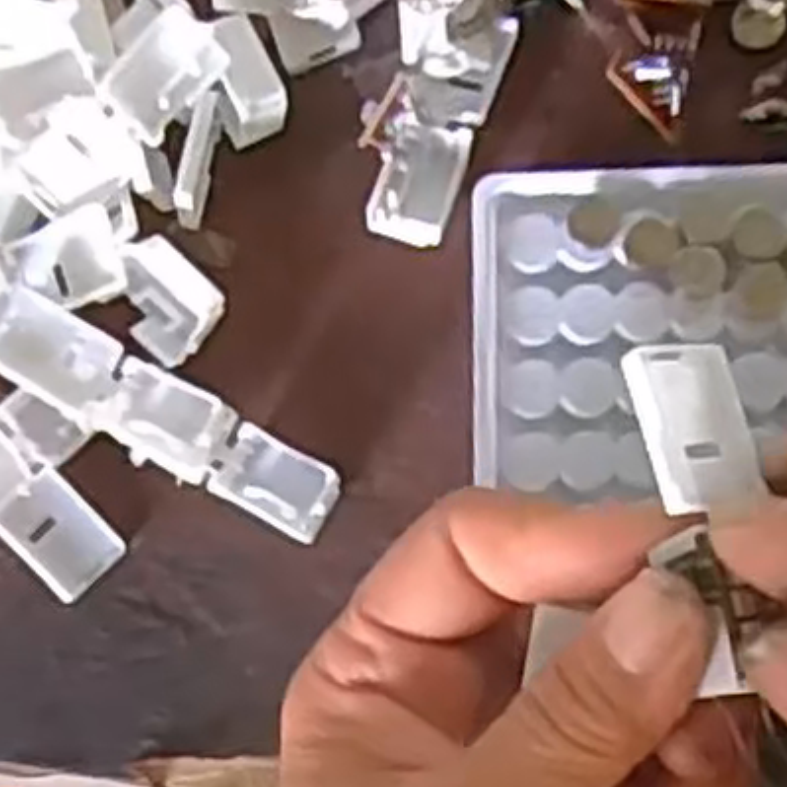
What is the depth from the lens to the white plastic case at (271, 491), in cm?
32.2
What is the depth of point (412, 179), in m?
0.319
